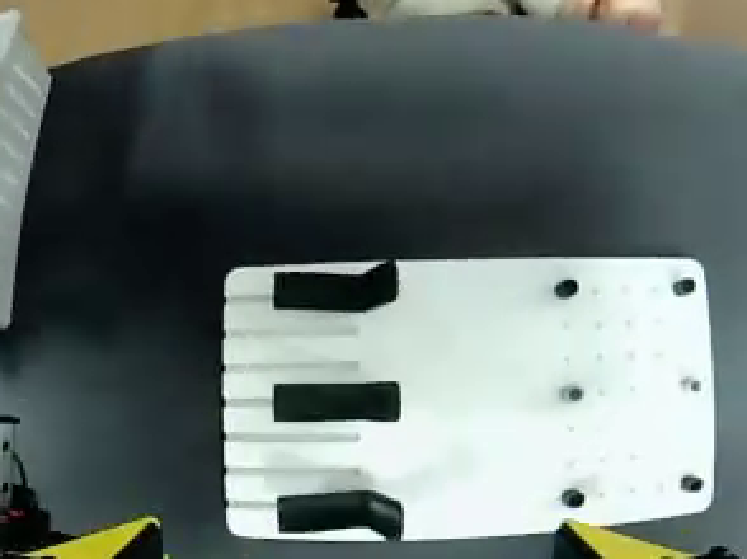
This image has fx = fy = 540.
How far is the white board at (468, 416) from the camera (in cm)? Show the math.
Real span ≈ 15.9 cm
Edge pixels: (468, 260), (468, 537)
Span in the image = 537 − 260 = 277 px
Distance = focal length × real span / span in the image = 540 × 15.9 / 277 = 31.0 cm
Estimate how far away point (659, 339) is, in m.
0.294
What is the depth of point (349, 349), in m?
0.303
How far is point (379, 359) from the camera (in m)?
0.302
